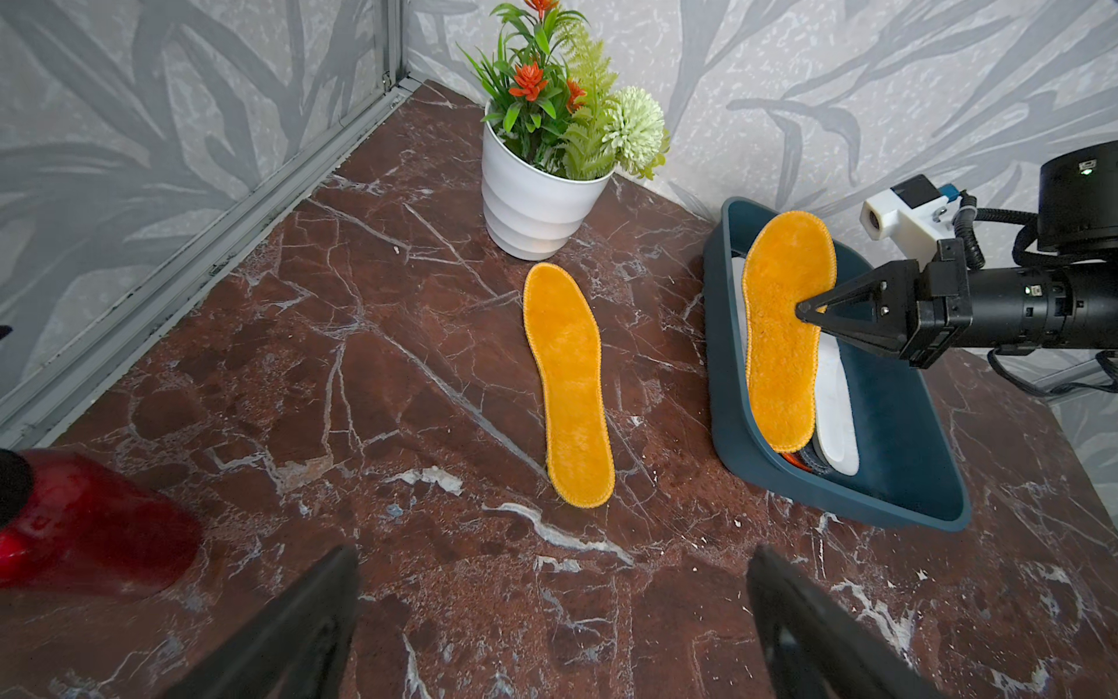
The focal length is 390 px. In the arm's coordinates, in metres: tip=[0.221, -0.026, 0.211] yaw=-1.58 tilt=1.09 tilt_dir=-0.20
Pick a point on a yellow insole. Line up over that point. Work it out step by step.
Yellow insole: pixel (561, 326)
Spot straight below the gripper: (450, 605)
Error right in the picture ≈ 0.074 m
Error up in the picture ≈ 0.224 m
Picture right, in the arm's axes = (cos(yaw), sin(yaw)) = (cos(-1.58), sin(-1.58)) = (-0.009, -1.000)
Picture up, in the arm's axes = (-sin(yaw), cos(yaw)) = (1.000, -0.009)
Move = error right × picture right + error up × picture up = 0.074 × (-0.009, -1.000) + 0.224 × (1.000, -0.009) = (0.223, -0.076) m
New position = tip + move = (0.221, -0.026) + (0.223, -0.076) = (0.444, -0.102) m
Length of the move = √(0.223² + (-0.076)²) = 0.236 m
Lined up already (within 0.02 m)? 0.236 ≥ 0.02, so no
